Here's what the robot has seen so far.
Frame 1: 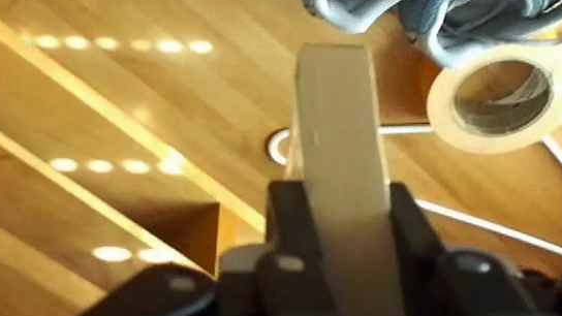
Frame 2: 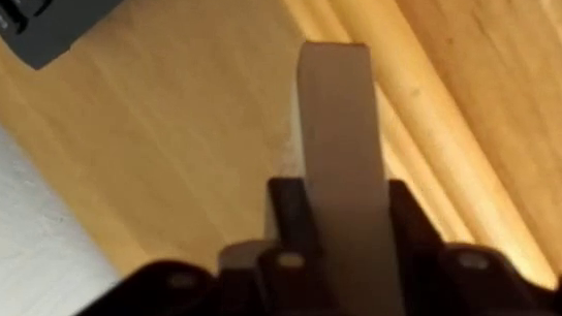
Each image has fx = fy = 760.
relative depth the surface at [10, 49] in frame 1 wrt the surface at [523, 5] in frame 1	-0.078 m
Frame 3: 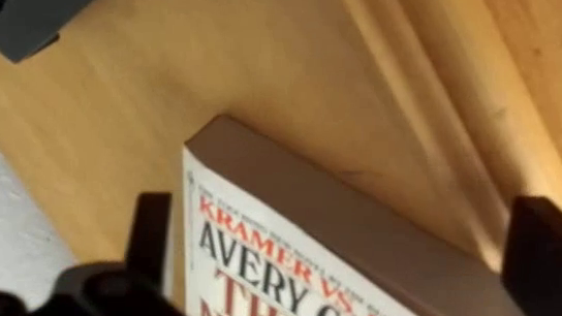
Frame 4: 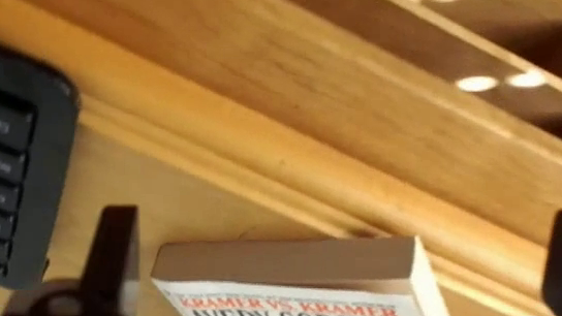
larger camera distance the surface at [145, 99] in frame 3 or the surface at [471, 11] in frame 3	the surface at [145, 99] in frame 3
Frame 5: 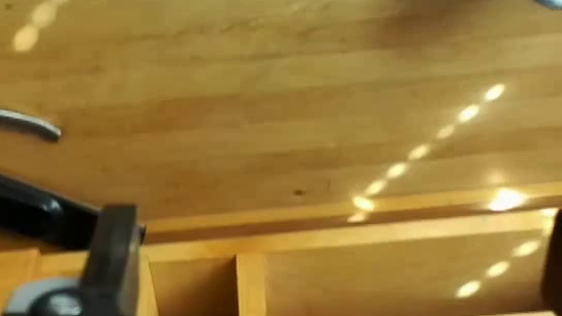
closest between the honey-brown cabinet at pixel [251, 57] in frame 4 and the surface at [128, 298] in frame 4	the surface at [128, 298] in frame 4
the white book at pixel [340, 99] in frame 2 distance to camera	0.170 m
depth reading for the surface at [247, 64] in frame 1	0.672 m
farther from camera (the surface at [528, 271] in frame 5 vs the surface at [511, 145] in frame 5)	the surface at [511, 145] in frame 5
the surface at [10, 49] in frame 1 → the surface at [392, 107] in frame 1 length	0.364 m
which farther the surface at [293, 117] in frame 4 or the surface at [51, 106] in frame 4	the surface at [293, 117] in frame 4
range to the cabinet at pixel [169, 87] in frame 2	0.262 m
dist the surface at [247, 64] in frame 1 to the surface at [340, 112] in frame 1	0.508 m
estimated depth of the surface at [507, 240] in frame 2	0.239 m
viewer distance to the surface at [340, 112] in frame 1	0.171 m
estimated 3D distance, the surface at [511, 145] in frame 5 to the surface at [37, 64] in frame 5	0.425 m
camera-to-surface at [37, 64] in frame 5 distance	0.609 m
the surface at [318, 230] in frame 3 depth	0.184 m
